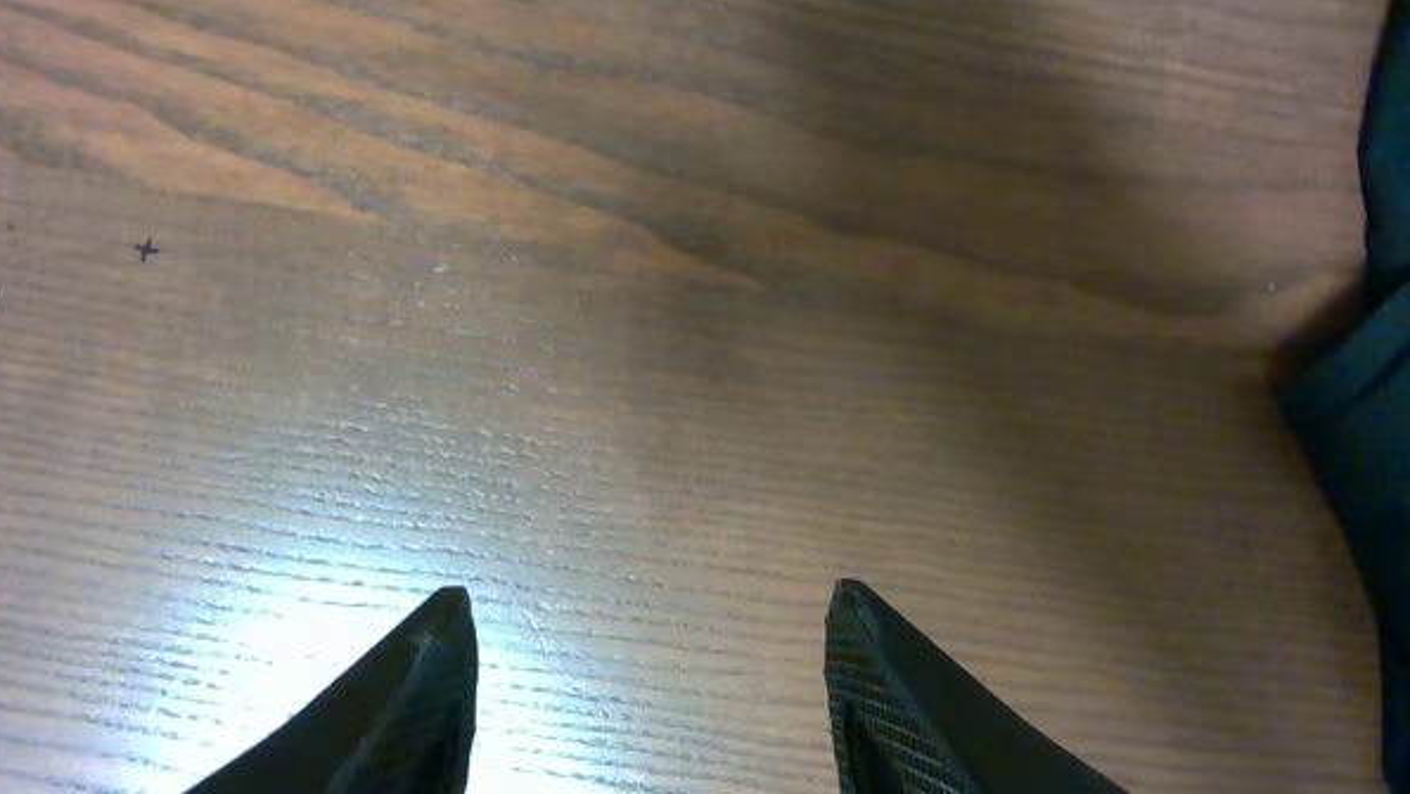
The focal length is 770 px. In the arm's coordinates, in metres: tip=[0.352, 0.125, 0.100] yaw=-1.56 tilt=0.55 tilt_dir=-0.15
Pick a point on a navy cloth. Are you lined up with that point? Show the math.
Navy cloth: pixel (1344, 401)
Where the gripper would land: (605, 541)
Error right in the picture: about 0.204 m
Error up in the picture: about 0.039 m
Picture right, in the arm's axes = (cos(yaw), sin(yaw)) = (cos(-1.56), sin(-1.56)) = (0.011, -1.000)
Picture up, in the arm's axes = (-sin(yaw), cos(yaw)) = (1.000, 0.011)
Move = error right * picture right + error up * picture up = 0.204 * (0.011, -1.000) + 0.039 * (1.000, 0.011) = (0.041, -0.204) m
Goal = tip + move = (0.352, 0.125) + (0.041, -0.204) = (0.393, -0.079) m
Length of the move = sqrt(0.041^2 + (-0.204)^2) = 0.208 m
Lined up (within 0.02 m)? 0.208 >= 0.02, so no
